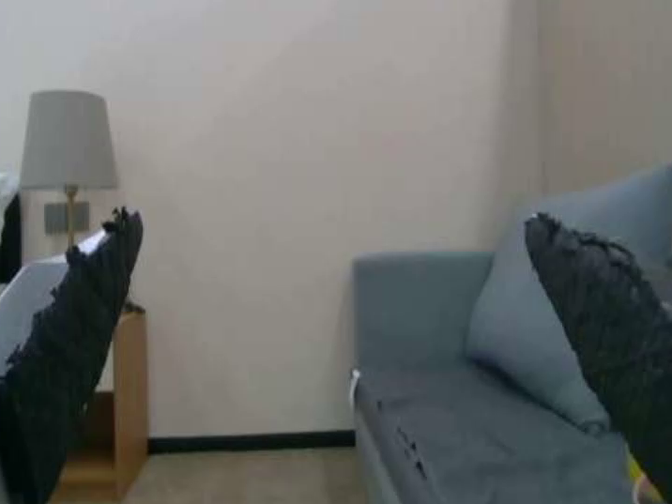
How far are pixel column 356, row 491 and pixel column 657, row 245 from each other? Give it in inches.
~39 inches.
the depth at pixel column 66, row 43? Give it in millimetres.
~1669 millimetres.
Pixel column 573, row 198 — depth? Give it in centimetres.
~131 centimetres.
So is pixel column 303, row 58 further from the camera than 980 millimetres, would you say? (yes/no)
Yes.
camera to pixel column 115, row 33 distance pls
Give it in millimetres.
~1689 millimetres.
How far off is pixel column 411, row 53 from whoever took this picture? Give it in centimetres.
~182 centimetres.
